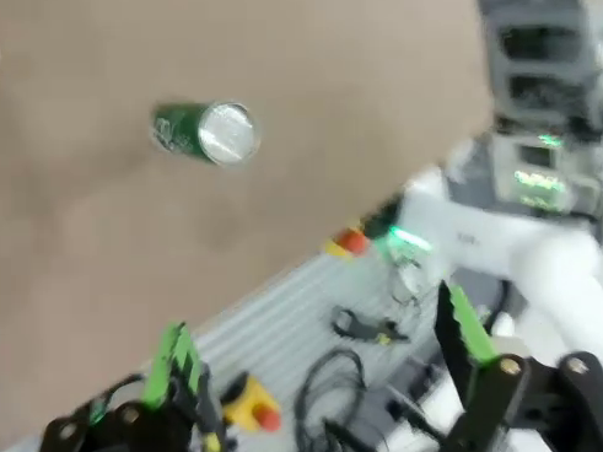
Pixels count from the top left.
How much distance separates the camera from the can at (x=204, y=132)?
approx. 339 mm

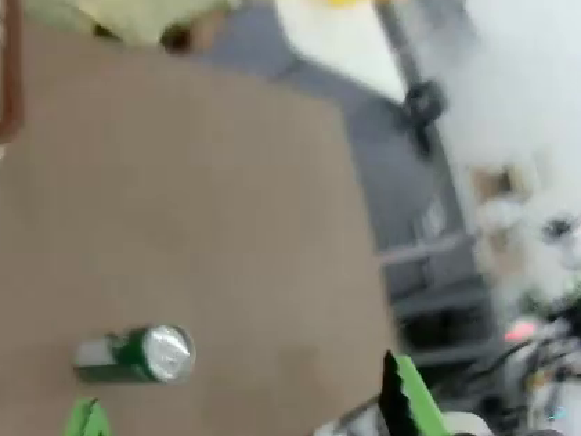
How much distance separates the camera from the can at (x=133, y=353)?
approx. 408 mm

